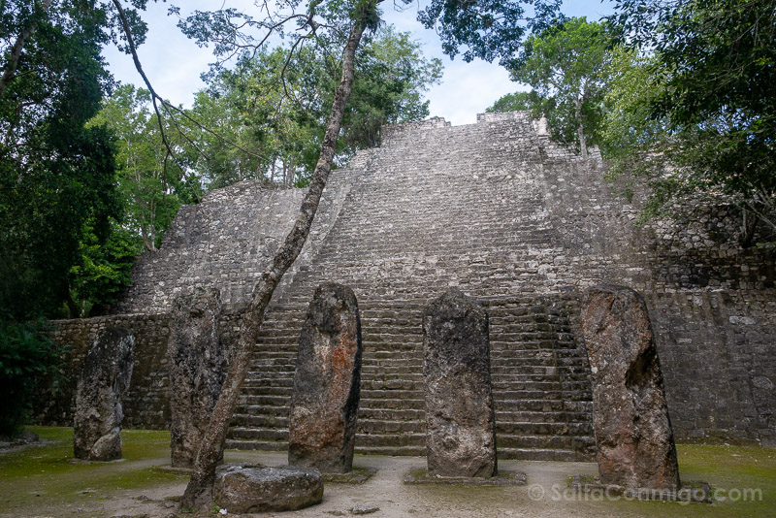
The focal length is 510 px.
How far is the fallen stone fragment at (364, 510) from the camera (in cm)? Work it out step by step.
Endpoints: (349, 510), (378, 510)
Real span ≈ 22.3 cm
Apparent span = 378 - 349 = 29 px
Depth = focal length × real span / apparent span = 510 × 22.3 / 29 = 392.2 cm
